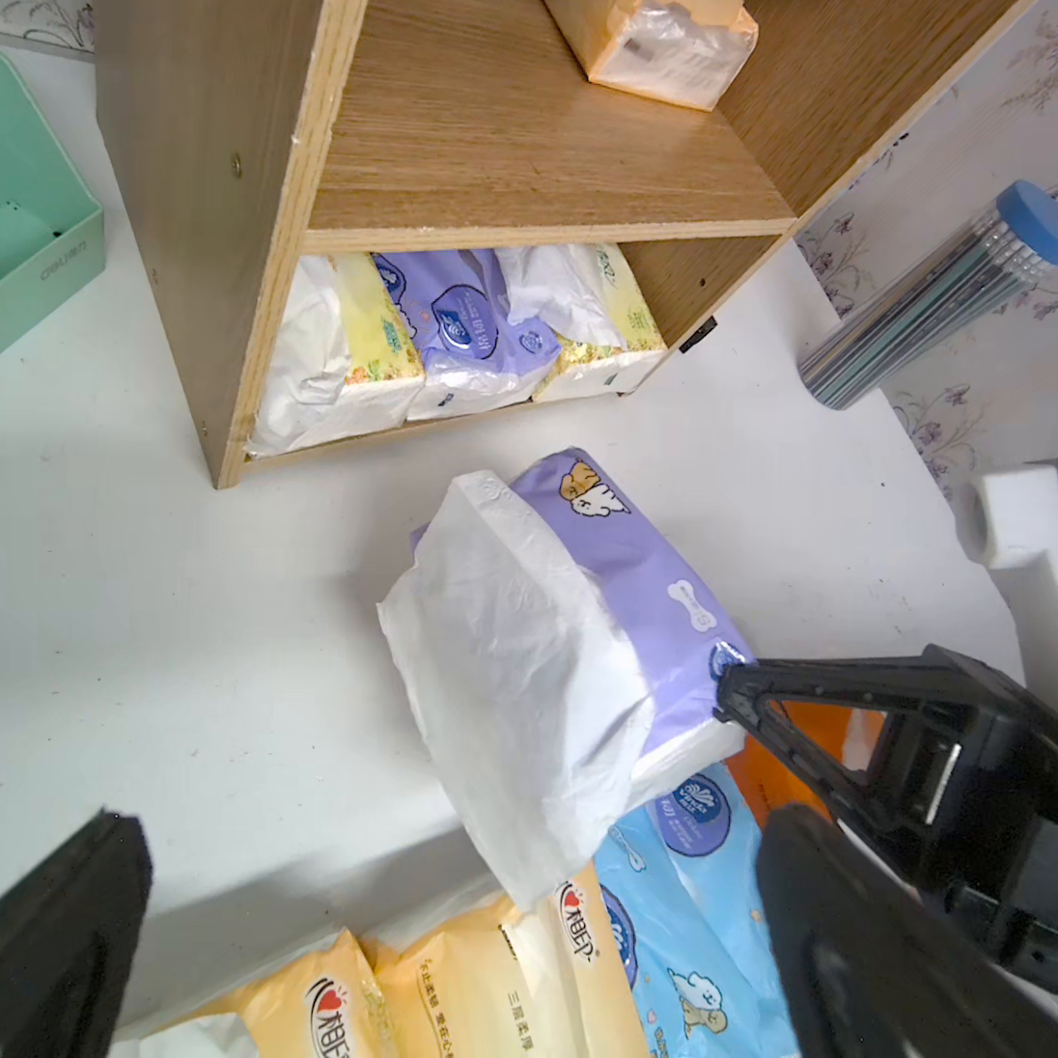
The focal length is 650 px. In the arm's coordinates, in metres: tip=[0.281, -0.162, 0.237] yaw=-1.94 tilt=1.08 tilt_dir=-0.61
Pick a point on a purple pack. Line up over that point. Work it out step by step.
Purple pack: at (684, 637)
Where the gripper would land: (237, 881)
Gap right in the image ≈ 0.142 m
Gap up in the image ≈ 0.077 m
Image right, in the arm's axes = (cos(yaw), sin(yaw)) = (cos(-1.94), sin(-1.94)) = (-0.361, -0.933)
Image up, in the arm's axes = (-sin(yaw), cos(yaw)) = (0.933, -0.361)
Move = gap right * image right + gap up * image up = 0.142 * (-0.361, -0.933) + 0.077 * (0.933, -0.361) = (0.021, -0.160) m
New position = tip + move = (0.281, -0.162) + (0.021, -0.160) = (0.302, -0.322) m
Distance to move = sqrt(0.021^2 + (-0.160)^2) = 0.161 m
Already lined up (within 0.02 m)? 0.161 >= 0.02, so no
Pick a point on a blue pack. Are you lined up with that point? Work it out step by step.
Blue pack: at (697, 1003)
Where the gripper would land: (237, 881)
Gap right in the image ≈ 0.195 m
Gap up in the image ≈ -0.042 m
Image right, in the arm's axes = (cos(yaw), sin(yaw)) = (cos(-1.94), sin(-1.94)) = (-0.361, -0.933)
Image up, in the arm's axes = (-sin(yaw), cos(yaw)) = (0.933, -0.361)
Move = gap right * image right + gap up * image up = 0.195 * (-0.361, -0.933) + (-0.042) * (0.933, -0.361) = (-0.110, -0.167) m
New position = tip + move = (0.281, -0.162) + (-0.110, -0.167) = (0.171, -0.329) m
Distance to move = sqrt((-0.110)^2 + (-0.167)^2) = 0.200 m
Lined up (within 0.02 m)? 0.200 >= 0.02, so no
